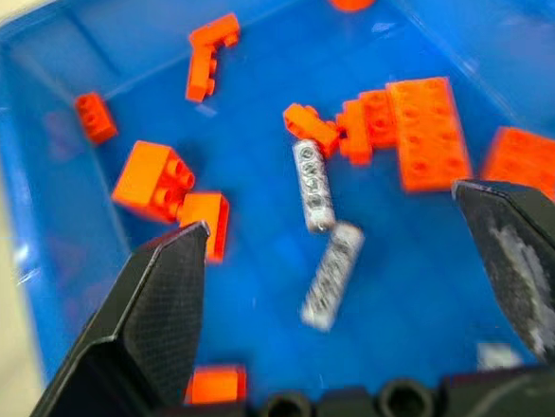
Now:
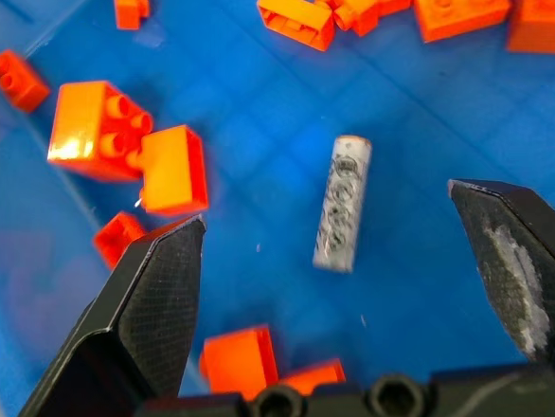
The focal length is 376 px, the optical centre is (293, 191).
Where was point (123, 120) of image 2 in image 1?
[175, 178]
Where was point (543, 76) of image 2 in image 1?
hidden
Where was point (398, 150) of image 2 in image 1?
[379, 253]
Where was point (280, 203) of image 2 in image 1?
[278, 271]
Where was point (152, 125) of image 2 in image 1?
[193, 183]
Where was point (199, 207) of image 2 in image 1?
[216, 258]
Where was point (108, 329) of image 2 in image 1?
on the gripper
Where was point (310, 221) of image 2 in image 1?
[298, 292]
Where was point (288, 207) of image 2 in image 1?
[284, 276]
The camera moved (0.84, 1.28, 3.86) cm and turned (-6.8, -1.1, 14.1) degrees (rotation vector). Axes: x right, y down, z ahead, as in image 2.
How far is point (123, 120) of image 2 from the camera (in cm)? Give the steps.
Match in image 1: (175, 178)
Lens distortion: small
Corrected for the turn = (175, 178) rotated by (6.8, 1.1, -14.1) degrees = (177, 162)
Shift in x = 177 - 123 = 54 px
Pixels from centre = 177 - 293 = -116 px
Depth = (focal length × move right - pixels from centre × move ahead) / shift = (376 × 0.84 - (-116) × 3.86) / 54 = (315.84 - (-447.76)) / 54 = 763.6 / 54 = 14.1 cm
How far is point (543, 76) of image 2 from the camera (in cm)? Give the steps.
Match in image 1: hidden, so can't triangulate
Depth by eye ≈ 14.1 cm
